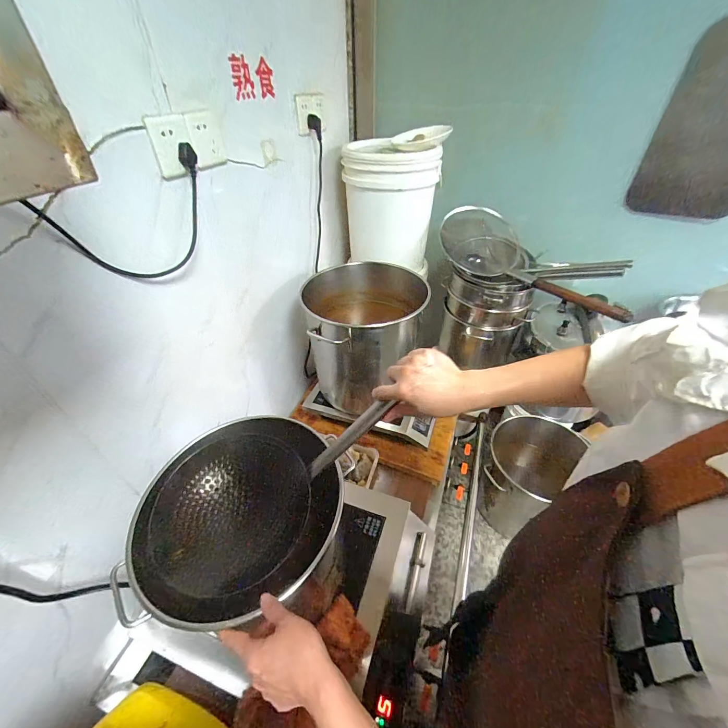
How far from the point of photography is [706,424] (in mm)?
181

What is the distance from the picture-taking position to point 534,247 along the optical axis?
5.787 feet

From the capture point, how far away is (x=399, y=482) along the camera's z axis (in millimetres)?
1034

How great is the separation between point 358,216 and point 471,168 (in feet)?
1.539

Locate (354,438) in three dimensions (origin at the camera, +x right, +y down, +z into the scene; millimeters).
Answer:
(-13, 104, 460)

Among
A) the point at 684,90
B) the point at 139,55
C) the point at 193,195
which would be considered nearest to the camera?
the point at 139,55

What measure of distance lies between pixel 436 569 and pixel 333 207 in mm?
1355

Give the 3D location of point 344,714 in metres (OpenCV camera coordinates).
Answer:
(-0.016, 0.293, 0.274)

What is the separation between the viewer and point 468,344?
1276 millimetres

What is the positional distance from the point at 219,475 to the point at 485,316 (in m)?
0.980

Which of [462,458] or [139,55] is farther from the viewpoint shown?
[462,458]

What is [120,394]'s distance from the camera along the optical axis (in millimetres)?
620

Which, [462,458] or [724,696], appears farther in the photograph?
[462,458]

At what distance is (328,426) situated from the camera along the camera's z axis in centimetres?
110.9

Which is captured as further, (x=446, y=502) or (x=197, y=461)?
(x=446, y=502)

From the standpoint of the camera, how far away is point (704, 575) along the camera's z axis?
145 millimetres

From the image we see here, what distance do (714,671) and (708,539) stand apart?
51 mm

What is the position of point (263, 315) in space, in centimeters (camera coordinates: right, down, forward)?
(-33.1, -15.9, 108.0)

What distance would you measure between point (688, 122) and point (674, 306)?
1.929ft

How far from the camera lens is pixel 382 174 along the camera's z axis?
100.1 centimetres

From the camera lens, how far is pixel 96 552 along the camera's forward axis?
0.612 metres

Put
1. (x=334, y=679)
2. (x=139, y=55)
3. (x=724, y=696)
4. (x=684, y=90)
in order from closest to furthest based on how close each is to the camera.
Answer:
1. (x=724, y=696)
2. (x=334, y=679)
3. (x=139, y=55)
4. (x=684, y=90)

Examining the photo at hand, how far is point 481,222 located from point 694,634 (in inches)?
51.54
